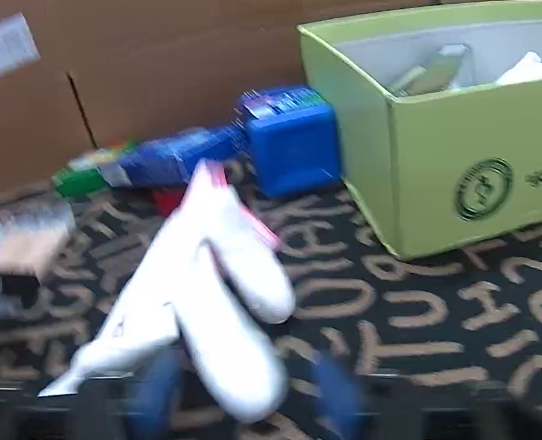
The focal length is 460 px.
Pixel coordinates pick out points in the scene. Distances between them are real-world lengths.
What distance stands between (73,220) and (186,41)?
179 millimetres

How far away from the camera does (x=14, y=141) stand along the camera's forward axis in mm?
356

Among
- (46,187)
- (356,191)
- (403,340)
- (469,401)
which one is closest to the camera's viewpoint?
(469,401)

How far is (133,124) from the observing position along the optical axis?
0.40 metres

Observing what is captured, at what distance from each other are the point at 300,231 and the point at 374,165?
60 mm

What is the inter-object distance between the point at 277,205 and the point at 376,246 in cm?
7.3

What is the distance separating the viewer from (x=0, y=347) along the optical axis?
0.21 metres

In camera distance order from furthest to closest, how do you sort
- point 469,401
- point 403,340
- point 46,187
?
point 46,187 → point 403,340 → point 469,401

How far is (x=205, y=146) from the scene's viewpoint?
0.954 ft

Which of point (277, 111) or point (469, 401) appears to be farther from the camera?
point (277, 111)

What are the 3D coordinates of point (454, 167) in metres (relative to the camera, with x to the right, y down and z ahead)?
(0.082, -0.023, 0.198)

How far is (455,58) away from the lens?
28.5 cm

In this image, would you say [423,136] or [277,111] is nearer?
[423,136]

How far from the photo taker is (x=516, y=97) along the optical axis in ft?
0.60

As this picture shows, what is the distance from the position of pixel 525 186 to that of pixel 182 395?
18.8 centimetres

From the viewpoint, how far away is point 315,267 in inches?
9.15

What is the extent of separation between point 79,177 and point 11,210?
0.221 feet

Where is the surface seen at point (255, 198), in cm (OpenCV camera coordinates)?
(-0.9, -1.3, 29.6)

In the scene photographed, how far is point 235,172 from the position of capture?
1.083ft

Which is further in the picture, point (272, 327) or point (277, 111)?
point (277, 111)

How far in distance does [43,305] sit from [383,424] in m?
0.22

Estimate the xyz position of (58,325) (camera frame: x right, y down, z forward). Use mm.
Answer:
(-110, 54, 223)

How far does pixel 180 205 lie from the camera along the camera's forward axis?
29.3cm
